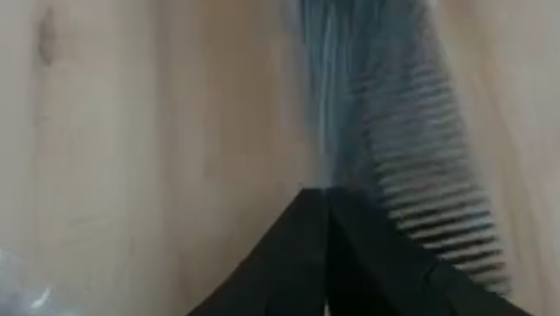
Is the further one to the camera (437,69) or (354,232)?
(437,69)

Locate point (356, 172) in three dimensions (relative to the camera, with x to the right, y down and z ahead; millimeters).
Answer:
(18, 3, 129)

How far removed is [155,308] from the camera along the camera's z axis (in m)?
0.119

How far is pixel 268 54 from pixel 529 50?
66 mm

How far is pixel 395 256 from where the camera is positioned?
2.99 inches

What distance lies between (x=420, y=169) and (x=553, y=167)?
3.2 cm

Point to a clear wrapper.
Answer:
[373,55]

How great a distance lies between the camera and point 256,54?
0.448 feet

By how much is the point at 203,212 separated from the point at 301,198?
0.033 metres

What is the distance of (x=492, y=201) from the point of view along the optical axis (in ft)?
0.425

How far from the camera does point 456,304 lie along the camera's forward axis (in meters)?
0.064

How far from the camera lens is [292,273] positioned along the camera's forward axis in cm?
7.1

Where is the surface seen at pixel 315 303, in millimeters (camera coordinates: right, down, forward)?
(4, 16, 64)

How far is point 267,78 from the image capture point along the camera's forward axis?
13.5cm

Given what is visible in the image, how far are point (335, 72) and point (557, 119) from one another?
2.16 inches

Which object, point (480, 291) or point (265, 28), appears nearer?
point (480, 291)

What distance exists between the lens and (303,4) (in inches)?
5.53
